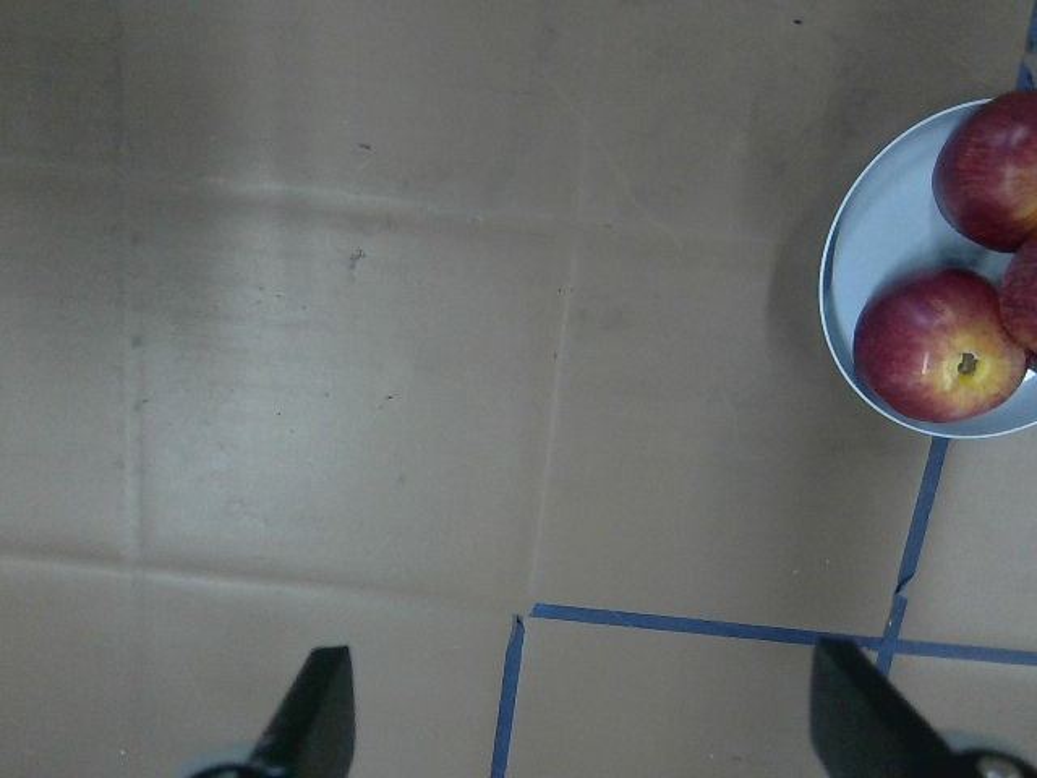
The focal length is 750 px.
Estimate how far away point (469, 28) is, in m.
0.394
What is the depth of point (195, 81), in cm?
40.1
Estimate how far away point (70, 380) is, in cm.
44.0
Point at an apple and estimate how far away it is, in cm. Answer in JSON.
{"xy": [934, 352], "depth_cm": 36.4}
